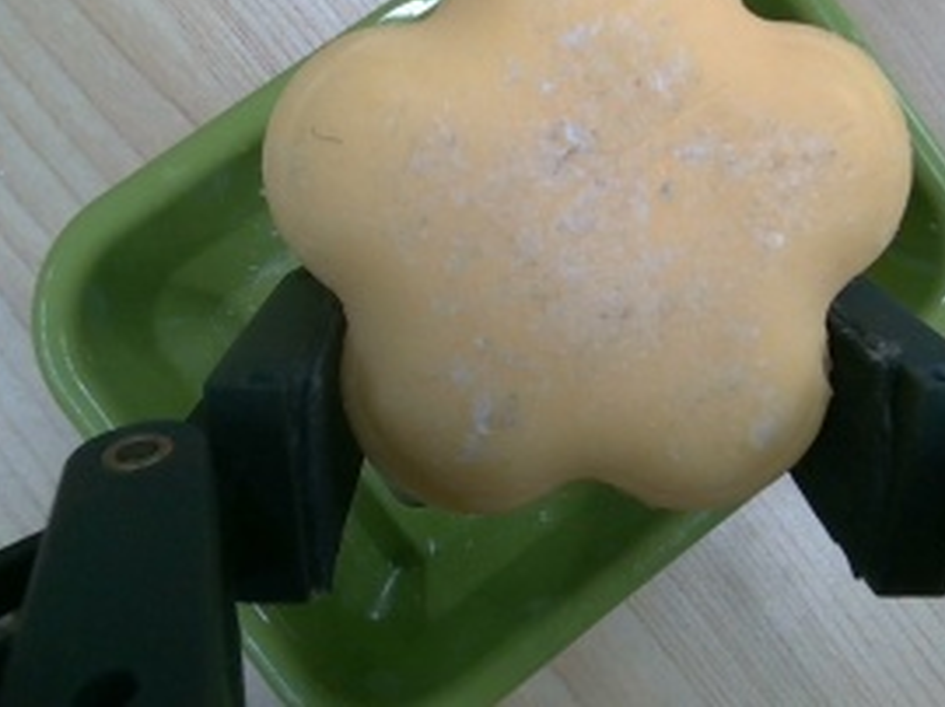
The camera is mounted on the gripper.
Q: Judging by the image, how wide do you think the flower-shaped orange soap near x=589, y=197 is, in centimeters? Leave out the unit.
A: 6
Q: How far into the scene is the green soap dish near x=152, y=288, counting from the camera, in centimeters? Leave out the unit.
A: 12
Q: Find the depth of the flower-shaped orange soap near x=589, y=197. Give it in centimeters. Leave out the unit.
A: 7
